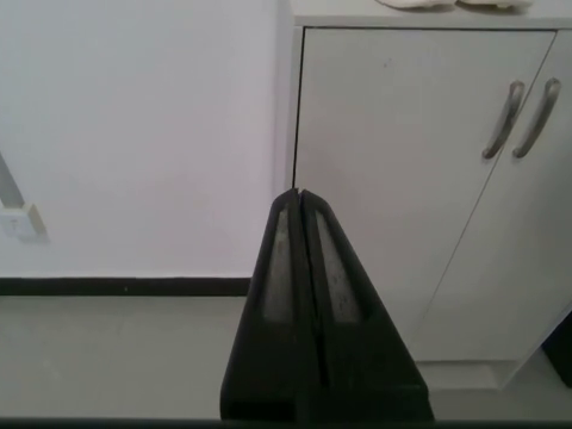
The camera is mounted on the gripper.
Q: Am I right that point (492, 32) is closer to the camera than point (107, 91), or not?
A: yes
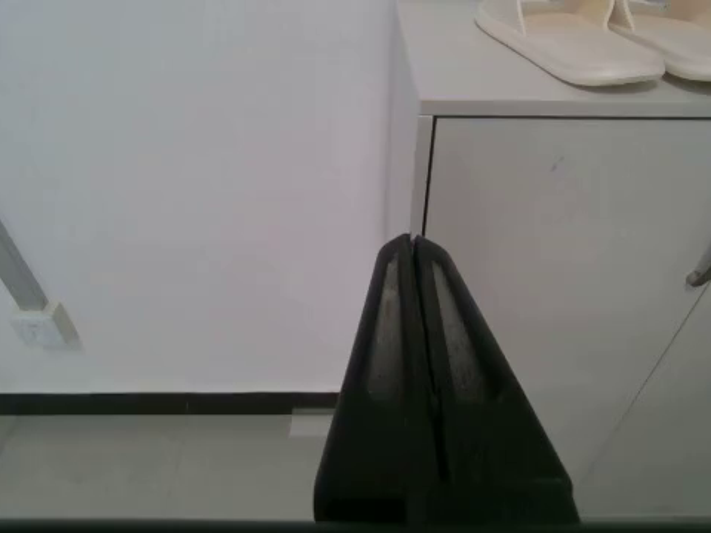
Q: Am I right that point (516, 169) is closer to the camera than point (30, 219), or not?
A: yes
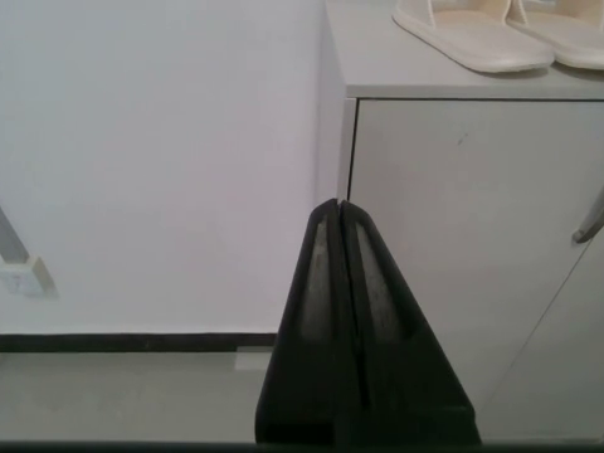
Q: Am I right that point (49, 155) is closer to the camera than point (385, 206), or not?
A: no
